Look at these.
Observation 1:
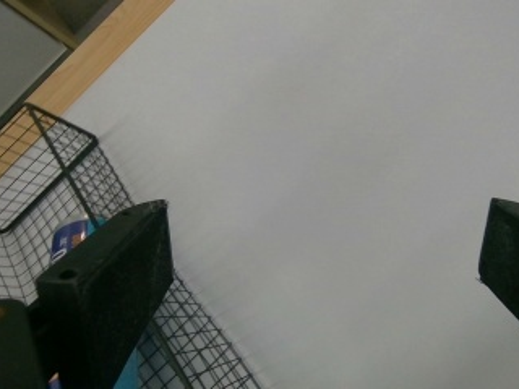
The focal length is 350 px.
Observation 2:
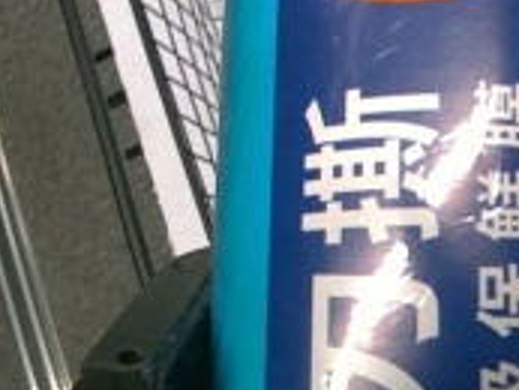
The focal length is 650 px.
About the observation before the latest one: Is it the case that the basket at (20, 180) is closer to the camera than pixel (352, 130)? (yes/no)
No.
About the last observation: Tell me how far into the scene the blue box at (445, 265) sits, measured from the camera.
6.2 cm.
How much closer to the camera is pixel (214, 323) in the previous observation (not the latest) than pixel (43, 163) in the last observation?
89.9 cm.
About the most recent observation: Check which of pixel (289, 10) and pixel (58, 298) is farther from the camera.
Pixel (58, 298).
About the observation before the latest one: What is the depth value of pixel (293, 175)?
28.2 cm.
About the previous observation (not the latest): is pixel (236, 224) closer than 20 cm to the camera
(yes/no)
No.
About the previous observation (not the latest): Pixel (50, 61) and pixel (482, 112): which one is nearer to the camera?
Pixel (482, 112).
